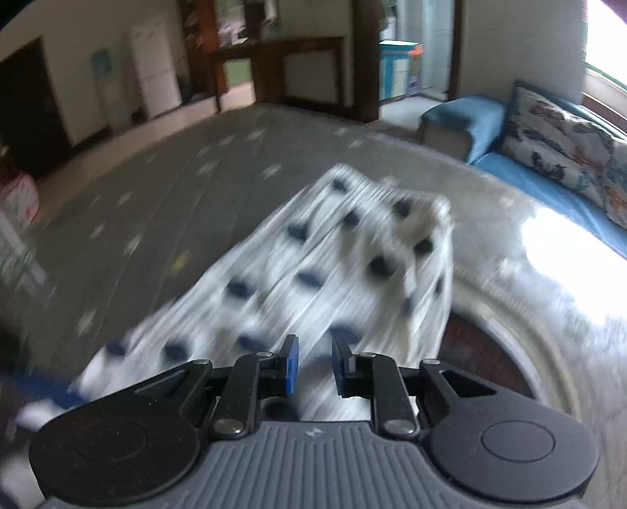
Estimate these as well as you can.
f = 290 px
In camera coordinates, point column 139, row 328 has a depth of 175 mm.
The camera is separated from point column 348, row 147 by 372 mm.
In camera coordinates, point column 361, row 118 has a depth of 2147 mm.
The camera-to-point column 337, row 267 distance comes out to 211 mm.
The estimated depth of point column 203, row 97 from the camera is 3468 mm.
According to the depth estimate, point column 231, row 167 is 347 mm from the camera.
